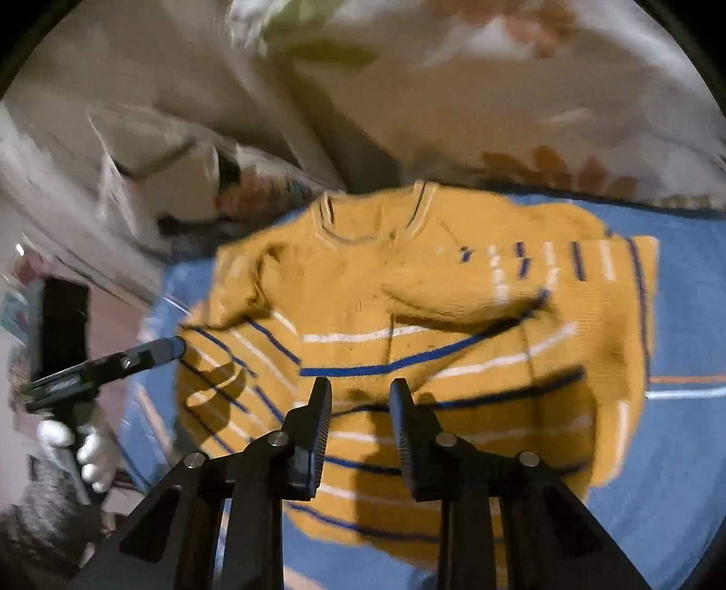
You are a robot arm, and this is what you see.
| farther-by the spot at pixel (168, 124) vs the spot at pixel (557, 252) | 5.0cm |
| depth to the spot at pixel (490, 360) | 14.4cm |
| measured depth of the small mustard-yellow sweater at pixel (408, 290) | 16.7cm |
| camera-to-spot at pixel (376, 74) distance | 14.0cm |
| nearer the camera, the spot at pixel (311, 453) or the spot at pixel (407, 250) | The spot at pixel (311, 453) |
